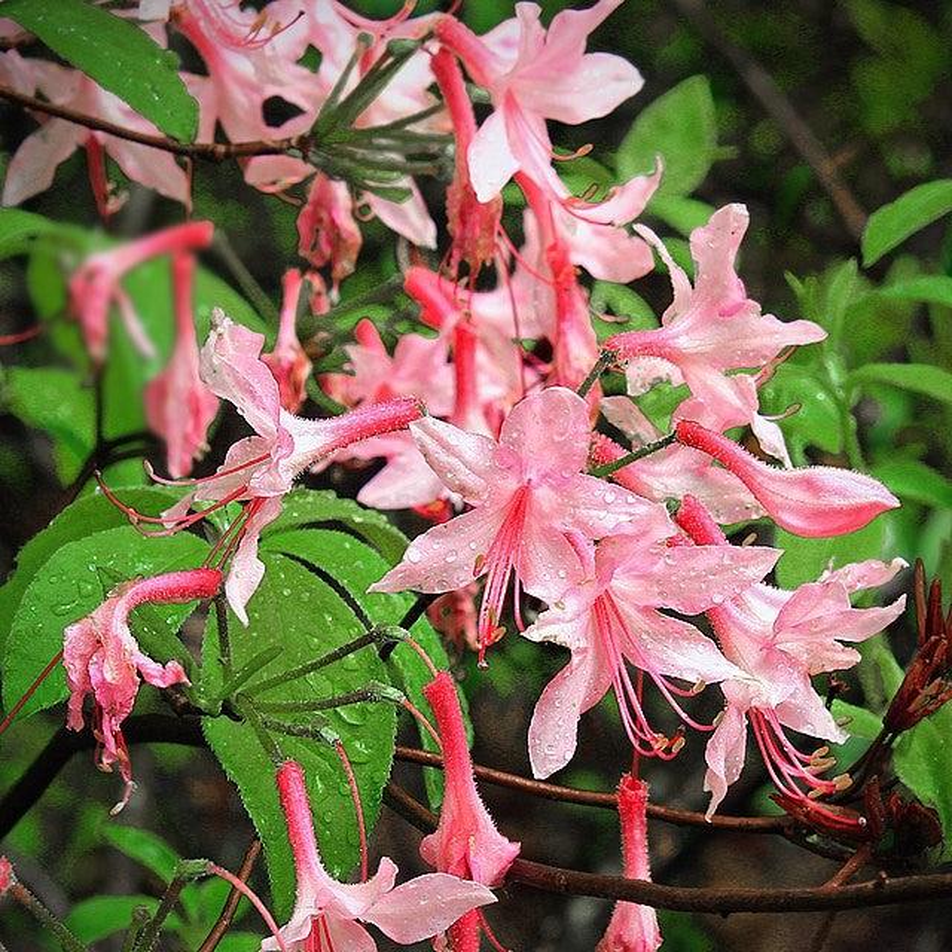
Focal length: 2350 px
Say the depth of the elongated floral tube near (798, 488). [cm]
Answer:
Looks like 36 cm.
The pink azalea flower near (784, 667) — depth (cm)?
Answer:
I'd estimate 36 cm.
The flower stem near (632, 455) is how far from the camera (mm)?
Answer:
About 348 mm.
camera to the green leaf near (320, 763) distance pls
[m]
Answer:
That's 0.38 m.
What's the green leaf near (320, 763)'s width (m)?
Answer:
The green leaf near (320, 763): about 0.03 m.
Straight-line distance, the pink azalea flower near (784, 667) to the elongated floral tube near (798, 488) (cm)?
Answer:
3 cm
